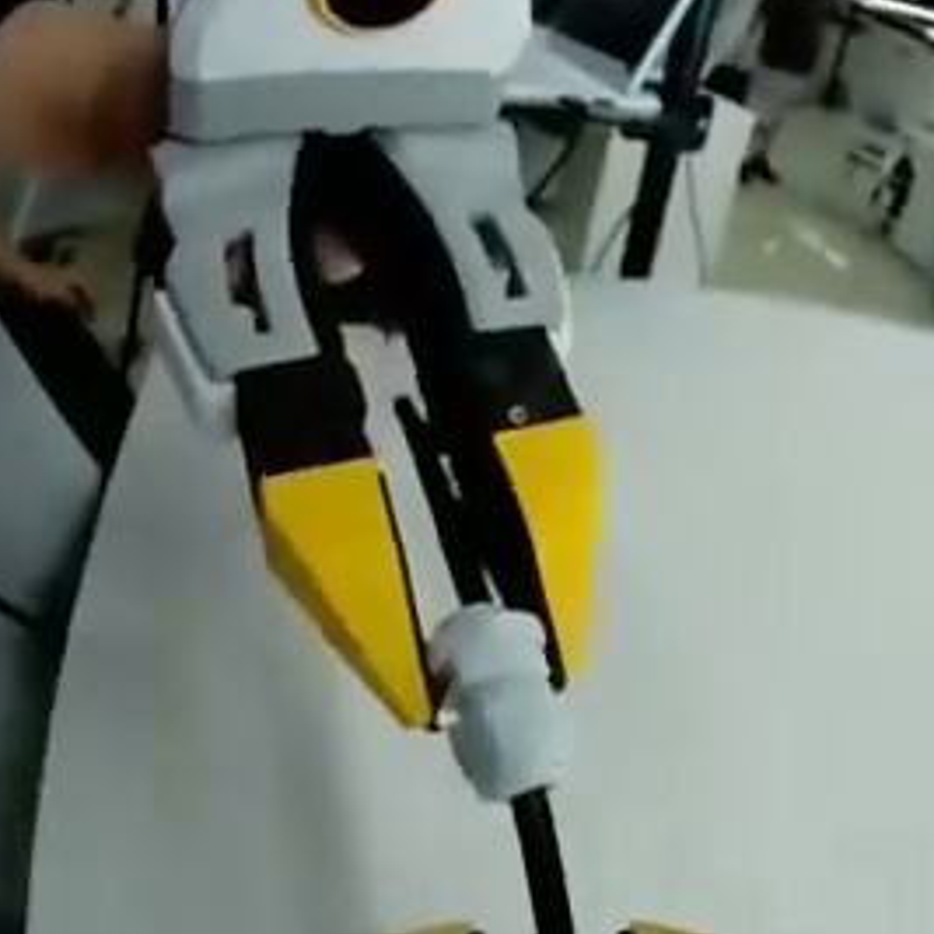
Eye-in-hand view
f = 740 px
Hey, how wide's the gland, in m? For the gland, the width is 0.018 m.
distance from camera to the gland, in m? The distance between the lens and the gland is 0.120 m.
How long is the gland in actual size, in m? A ruler laid along the gland would read about 0.032 m.
